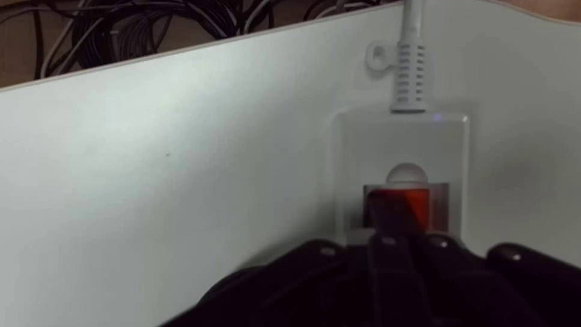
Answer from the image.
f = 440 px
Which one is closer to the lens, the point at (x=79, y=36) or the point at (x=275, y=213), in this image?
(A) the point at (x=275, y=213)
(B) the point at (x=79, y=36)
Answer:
A
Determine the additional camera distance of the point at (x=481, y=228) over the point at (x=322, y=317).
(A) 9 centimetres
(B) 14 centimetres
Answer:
A
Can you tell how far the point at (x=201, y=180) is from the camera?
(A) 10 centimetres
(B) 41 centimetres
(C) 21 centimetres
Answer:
C
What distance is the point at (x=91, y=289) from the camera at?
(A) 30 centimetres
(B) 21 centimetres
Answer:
B
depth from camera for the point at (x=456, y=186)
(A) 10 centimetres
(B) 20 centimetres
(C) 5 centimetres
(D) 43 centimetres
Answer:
B
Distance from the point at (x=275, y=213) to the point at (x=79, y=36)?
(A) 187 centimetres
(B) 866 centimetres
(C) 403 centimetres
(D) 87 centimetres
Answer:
D
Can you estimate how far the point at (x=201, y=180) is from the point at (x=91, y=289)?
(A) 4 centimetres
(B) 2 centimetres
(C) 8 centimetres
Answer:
C
